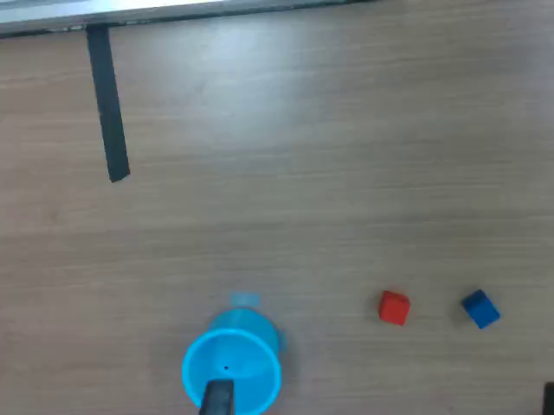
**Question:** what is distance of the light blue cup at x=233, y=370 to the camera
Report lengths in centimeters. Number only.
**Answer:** 59.9

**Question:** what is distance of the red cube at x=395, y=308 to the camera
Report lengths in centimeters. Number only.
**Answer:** 54.9

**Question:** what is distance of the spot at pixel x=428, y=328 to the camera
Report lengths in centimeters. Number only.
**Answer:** 57.7

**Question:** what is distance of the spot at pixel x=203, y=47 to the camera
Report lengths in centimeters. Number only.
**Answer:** 53.5

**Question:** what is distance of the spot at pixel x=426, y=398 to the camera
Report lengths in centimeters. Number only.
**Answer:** 59.5

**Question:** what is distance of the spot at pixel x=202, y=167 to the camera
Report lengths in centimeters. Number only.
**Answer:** 56.1

